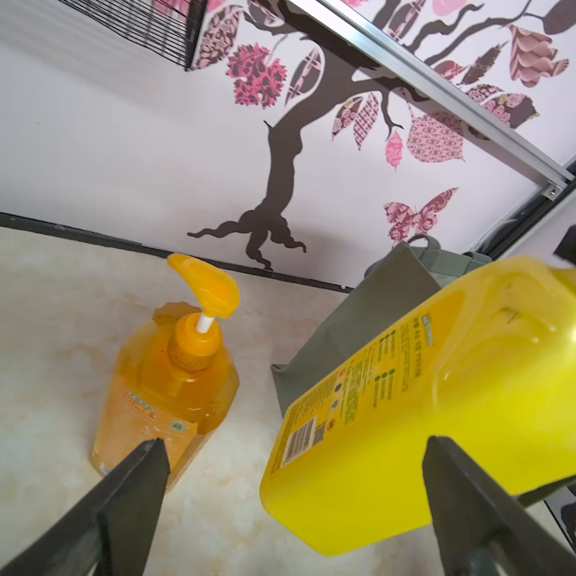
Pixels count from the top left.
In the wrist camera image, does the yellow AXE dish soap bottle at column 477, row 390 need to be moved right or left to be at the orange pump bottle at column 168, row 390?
left
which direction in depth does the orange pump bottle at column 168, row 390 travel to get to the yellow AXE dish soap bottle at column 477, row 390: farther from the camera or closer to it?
closer
